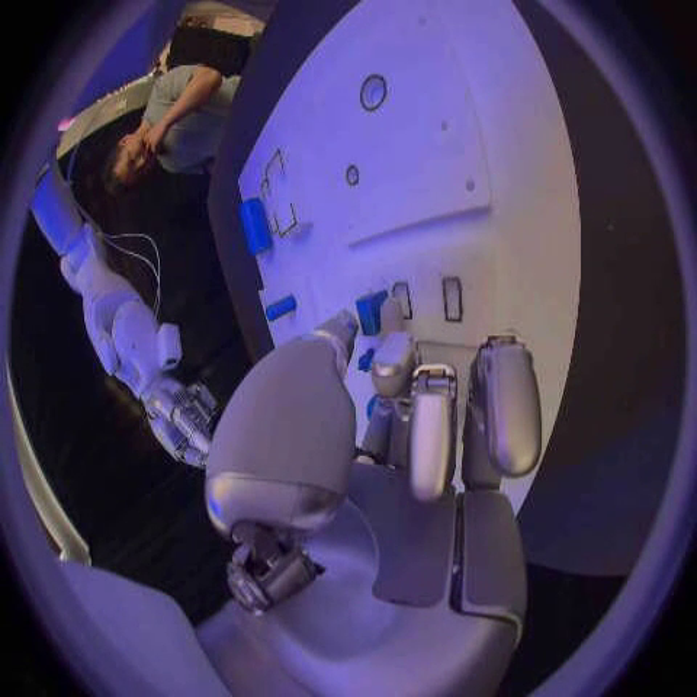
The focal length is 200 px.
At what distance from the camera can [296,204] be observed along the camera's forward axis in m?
0.159

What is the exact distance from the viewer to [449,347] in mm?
130

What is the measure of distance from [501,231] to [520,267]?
1.9cm

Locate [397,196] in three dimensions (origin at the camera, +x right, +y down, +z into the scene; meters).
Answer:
(0.029, -0.078, 0.111)

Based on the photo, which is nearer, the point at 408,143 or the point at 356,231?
the point at 408,143

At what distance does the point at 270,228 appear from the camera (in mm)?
212

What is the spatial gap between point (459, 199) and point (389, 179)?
1.83 inches

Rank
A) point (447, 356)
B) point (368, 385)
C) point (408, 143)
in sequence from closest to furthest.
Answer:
point (408, 143) < point (447, 356) < point (368, 385)

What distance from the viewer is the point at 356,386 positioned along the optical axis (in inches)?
8.68

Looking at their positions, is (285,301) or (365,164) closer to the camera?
(365,164)

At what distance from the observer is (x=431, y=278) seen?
11.9 centimetres

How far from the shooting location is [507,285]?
9.1 cm

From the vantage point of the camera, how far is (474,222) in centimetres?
9.1

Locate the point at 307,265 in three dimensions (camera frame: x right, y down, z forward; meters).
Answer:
(-0.046, -0.069, 0.195)

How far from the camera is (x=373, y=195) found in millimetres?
121

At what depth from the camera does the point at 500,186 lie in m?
0.075

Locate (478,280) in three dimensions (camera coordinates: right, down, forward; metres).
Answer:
(0.075, -0.032, 0.100)

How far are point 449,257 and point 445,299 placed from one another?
0.022m

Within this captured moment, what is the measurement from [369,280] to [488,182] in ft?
0.329

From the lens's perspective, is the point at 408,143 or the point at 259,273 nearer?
the point at 408,143

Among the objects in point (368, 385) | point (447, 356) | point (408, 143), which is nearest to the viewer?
point (408, 143)

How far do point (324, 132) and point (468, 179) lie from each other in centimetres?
11.8

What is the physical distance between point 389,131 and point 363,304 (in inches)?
3.79
